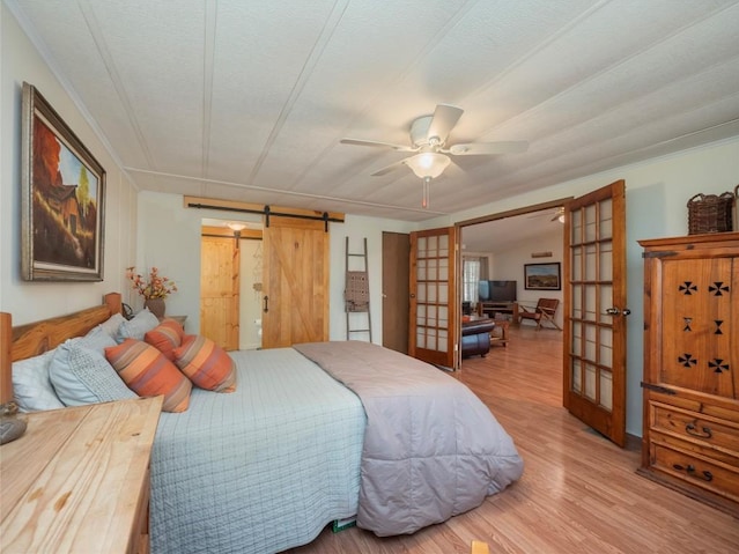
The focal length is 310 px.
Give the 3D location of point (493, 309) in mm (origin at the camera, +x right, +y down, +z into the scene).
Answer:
(3870, 1008, 9727)

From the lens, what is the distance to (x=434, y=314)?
486 cm

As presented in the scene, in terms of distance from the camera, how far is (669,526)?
1657mm

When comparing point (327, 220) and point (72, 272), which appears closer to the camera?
point (72, 272)

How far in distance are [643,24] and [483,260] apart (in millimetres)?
9784

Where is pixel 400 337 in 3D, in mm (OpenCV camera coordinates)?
(530, 1012, 5259)

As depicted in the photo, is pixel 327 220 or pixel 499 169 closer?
pixel 499 169

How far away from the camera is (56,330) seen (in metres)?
1.46

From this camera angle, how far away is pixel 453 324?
4.48 meters

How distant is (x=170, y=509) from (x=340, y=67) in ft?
6.82

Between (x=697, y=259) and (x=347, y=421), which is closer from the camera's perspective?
(x=347, y=421)

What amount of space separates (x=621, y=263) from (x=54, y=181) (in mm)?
3596

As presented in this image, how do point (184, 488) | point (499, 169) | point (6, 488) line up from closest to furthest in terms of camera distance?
point (6, 488) → point (184, 488) → point (499, 169)

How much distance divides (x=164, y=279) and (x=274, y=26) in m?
3.24

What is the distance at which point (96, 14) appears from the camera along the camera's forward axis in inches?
48.7

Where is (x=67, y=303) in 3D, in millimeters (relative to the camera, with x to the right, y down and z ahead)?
(-1685, 148, 1746)

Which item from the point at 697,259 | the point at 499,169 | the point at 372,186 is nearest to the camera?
the point at 697,259

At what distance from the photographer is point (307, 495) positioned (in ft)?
4.88

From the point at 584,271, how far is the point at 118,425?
11.3ft

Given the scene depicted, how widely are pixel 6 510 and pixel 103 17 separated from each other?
1666 mm

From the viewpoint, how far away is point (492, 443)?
182 cm

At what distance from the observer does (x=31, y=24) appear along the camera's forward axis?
1.28m

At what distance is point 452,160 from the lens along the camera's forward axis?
264 cm
